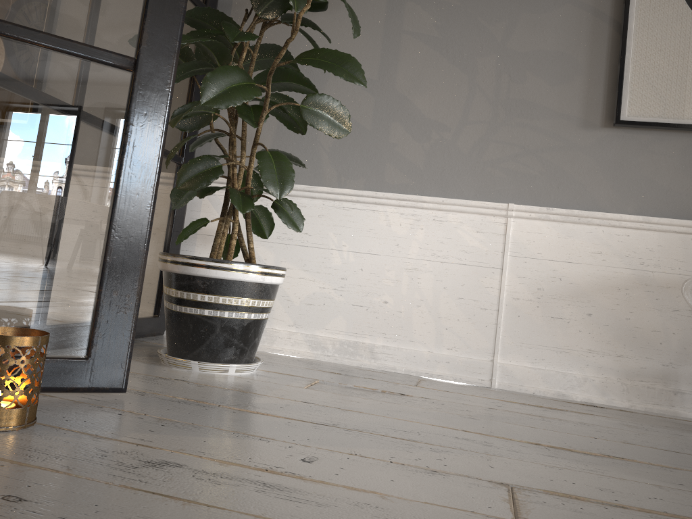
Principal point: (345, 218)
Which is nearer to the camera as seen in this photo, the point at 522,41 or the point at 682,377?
the point at 682,377

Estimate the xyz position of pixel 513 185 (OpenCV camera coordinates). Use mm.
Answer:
(563, -111, 2004)

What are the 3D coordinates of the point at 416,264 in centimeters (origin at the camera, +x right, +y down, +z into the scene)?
(24, 16, 204)

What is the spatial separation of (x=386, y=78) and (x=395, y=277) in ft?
2.33

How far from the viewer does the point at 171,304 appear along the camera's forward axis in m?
1.59

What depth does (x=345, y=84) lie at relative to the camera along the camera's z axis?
2173 millimetres

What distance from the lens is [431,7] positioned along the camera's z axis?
2.14 metres

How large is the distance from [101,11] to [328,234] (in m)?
1.13

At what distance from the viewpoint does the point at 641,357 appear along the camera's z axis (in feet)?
6.09

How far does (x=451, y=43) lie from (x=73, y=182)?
142 centimetres

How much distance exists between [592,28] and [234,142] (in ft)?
4.14

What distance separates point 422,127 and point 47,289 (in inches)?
53.4

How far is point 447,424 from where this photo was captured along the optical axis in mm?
1305

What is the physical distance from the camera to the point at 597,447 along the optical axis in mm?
1265

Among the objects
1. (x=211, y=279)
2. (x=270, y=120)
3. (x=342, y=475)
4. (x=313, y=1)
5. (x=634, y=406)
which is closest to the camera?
(x=342, y=475)

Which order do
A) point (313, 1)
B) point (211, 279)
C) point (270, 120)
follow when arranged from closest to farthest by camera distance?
point (211, 279) → point (313, 1) → point (270, 120)

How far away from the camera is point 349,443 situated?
1.06 meters

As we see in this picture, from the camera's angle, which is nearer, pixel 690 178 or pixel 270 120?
pixel 690 178

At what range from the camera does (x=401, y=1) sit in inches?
85.2

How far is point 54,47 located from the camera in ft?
3.69

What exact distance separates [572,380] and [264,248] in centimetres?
112

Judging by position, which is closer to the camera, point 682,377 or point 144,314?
point 682,377

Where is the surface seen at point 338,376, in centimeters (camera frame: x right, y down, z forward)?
(-2, 46, 175)
